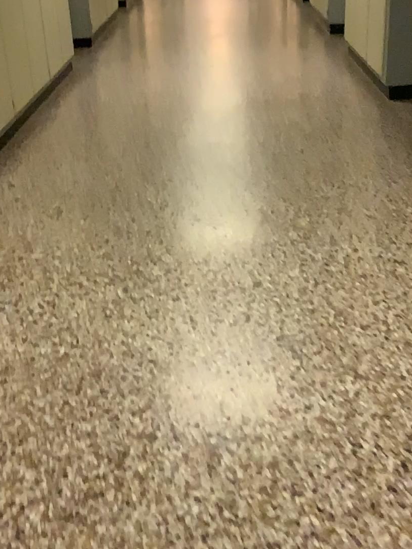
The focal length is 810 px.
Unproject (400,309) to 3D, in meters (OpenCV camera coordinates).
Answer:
(0.69, 0.13, 2.89)

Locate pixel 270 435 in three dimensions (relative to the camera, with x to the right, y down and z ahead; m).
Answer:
(0.18, 0.45, 2.27)

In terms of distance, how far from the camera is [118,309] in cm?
300

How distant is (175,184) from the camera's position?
4.29 meters

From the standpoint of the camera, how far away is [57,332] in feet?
9.39

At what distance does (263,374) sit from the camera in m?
2.56

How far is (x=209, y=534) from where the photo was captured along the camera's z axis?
6.31 feet

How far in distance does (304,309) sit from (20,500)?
128 cm

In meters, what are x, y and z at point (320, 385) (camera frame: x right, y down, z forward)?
(0.35, 0.34, 2.48)

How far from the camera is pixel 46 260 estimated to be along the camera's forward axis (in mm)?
3441

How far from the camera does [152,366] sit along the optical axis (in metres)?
2.63

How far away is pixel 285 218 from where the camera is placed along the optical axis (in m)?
3.77

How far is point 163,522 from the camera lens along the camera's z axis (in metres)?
1.97
